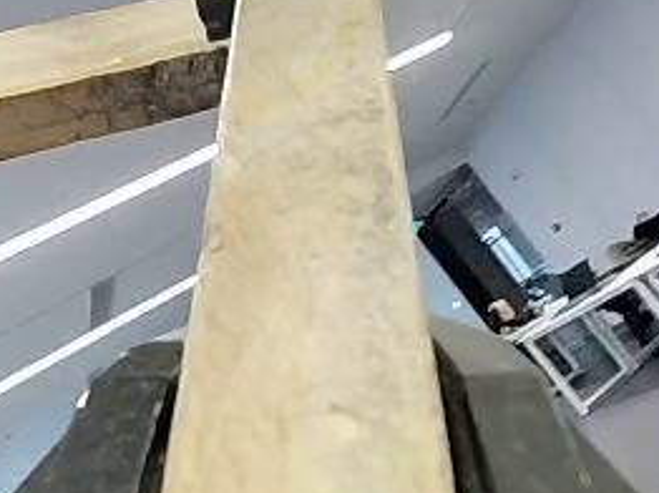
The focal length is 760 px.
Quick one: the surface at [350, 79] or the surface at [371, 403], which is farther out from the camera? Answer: surface at [350, 79]
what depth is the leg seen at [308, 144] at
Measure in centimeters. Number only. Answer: 9.0
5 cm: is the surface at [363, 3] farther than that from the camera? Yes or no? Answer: yes
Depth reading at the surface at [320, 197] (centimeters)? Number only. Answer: 8.4
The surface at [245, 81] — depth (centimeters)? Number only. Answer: 10.0
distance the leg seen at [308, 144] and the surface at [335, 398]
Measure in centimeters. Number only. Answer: 3.4
